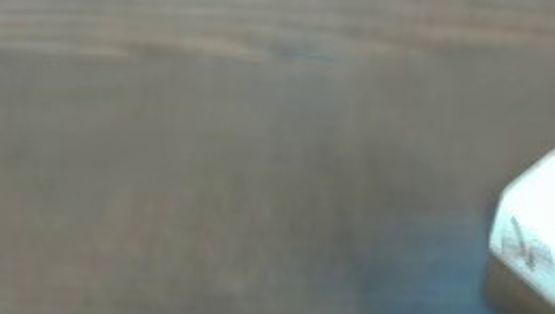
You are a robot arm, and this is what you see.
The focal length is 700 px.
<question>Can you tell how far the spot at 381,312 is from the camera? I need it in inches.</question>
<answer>9.0 inches.</answer>
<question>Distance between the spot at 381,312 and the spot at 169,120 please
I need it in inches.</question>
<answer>4.8 inches.</answer>
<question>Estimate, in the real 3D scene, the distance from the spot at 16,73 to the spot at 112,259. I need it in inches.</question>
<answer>4.5 inches.</answer>
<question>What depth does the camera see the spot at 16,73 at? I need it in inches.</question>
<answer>12.5 inches.</answer>
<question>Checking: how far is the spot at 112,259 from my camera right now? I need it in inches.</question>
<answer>9.9 inches.</answer>
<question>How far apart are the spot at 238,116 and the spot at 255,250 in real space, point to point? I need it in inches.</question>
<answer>2.6 inches.</answer>
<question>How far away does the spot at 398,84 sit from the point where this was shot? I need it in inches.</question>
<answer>11.6 inches.</answer>
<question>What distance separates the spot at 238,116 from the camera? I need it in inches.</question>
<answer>11.4 inches.</answer>
